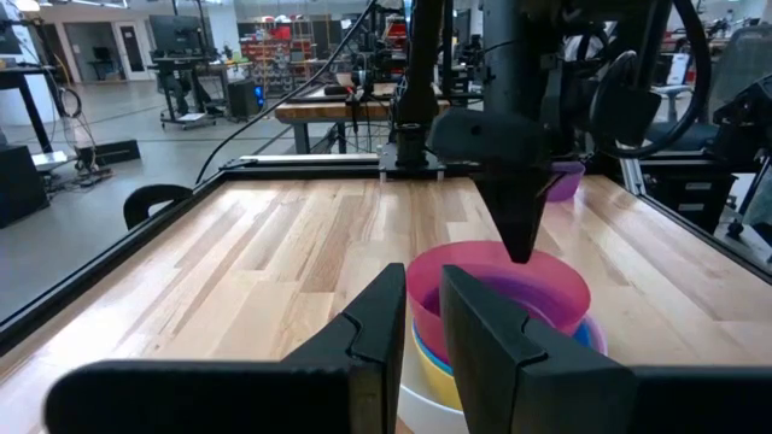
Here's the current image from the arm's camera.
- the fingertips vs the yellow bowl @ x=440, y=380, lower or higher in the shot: higher
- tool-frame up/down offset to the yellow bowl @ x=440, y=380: down 11 cm
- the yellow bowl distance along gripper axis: 9 cm
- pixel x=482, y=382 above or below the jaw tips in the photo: below
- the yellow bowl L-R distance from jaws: right 2 cm
